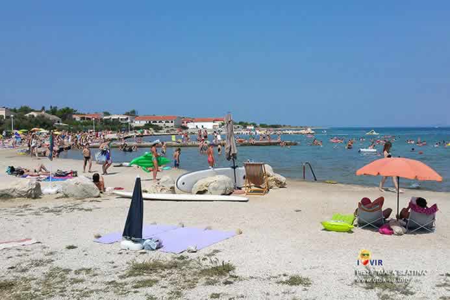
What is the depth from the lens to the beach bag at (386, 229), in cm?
690.6
